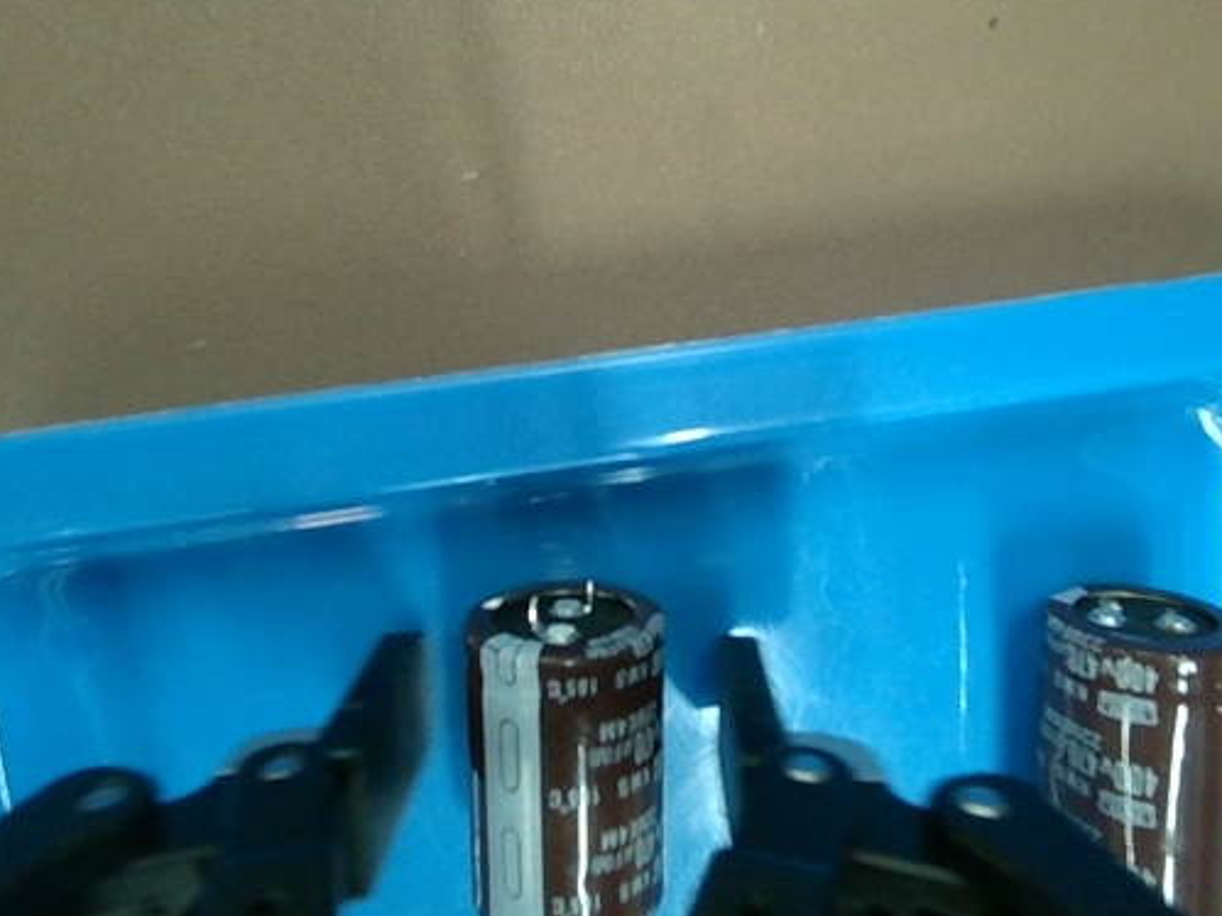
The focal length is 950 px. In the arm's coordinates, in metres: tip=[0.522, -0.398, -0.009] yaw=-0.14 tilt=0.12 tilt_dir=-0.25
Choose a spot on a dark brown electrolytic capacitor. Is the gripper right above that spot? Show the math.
Dark brown electrolytic capacitor: pixel (1142, 667)
Going straight down, the gripper lands at: (565, 724)
Offset right in the image ≈ 0.087 m
Offset up in the image ≈ 0.016 m
Image right, in the arm's axes = (cos(yaw), sin(yaw)) = (cos(-0.14), sin(-0.14)) = (0.990, -0.140)
Image up, in the arm's axes = (-sin(yaw), cos(yaw)) = (0.140, 0.990)
Move = offset right · image right + offset up · image up = 0.087 · (0.990, -0.140) + 0.016 · (0.140, 0.990) = (0.088, 0.004) m
Target = tip + move = (0.522, -0.398) + (0.088, 0.004) = (0.610, -0.394) m
Length of the move = √(0.088² + 0.004²) = 0.088 m
Lined up (within 0.02 m)? 0.088 ≥ 0.02, so no
